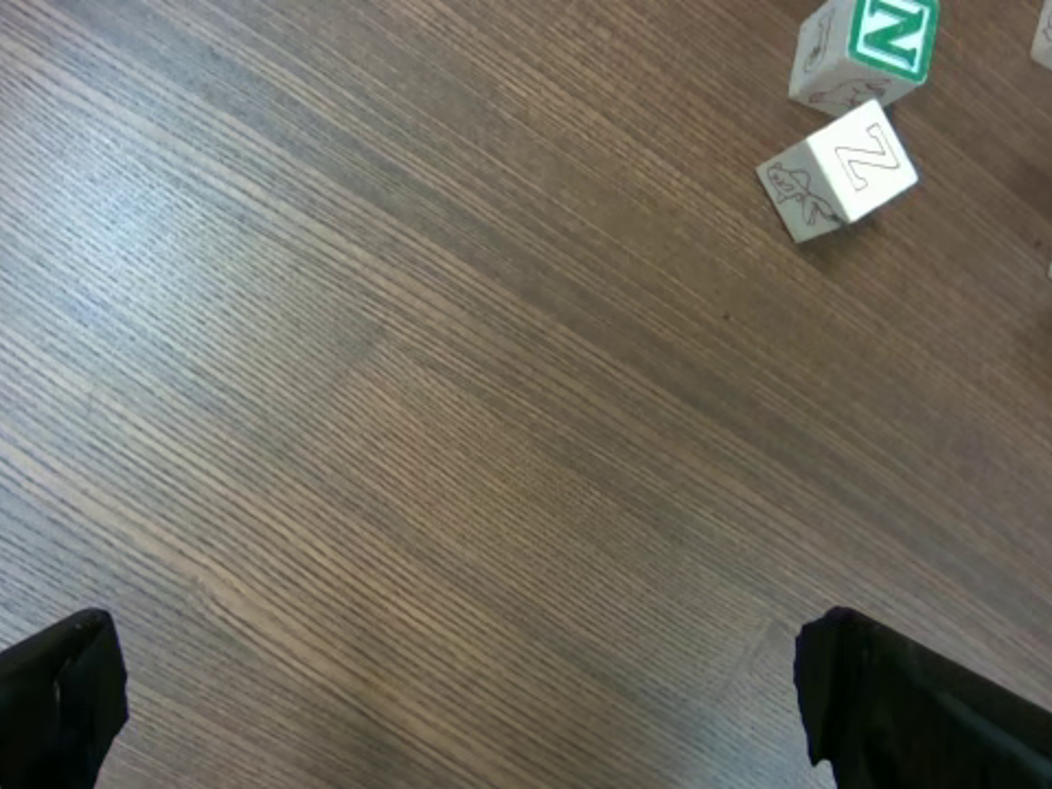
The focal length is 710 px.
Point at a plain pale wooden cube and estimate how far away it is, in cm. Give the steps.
Pixel: (844, 172)
Endpoints: (815, 134), (862, 216)
Size in pixels = sqrt((862 - 815)^2 + (216 - 134)^2) = 95 px
Real size: about 3.0 cm
Distance = focal length * real size / size in pixels = 710 * 3.0 / 95 = 22.4 cm
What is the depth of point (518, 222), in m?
0.24
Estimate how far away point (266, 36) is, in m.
0.23
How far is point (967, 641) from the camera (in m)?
0.26
